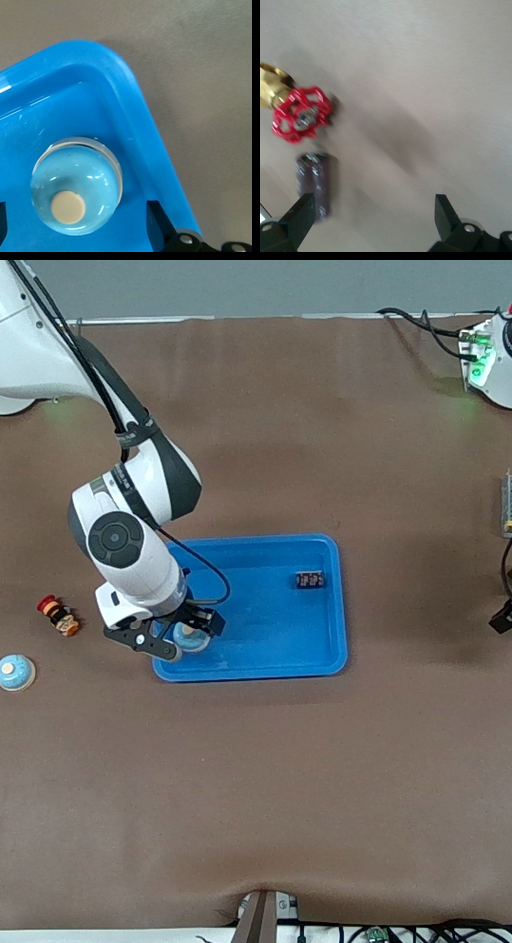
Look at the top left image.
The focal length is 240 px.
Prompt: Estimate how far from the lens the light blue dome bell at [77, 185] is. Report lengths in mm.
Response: Around 139 millimeters.

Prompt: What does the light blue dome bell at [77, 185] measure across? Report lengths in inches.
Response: Around 2.3 inches.

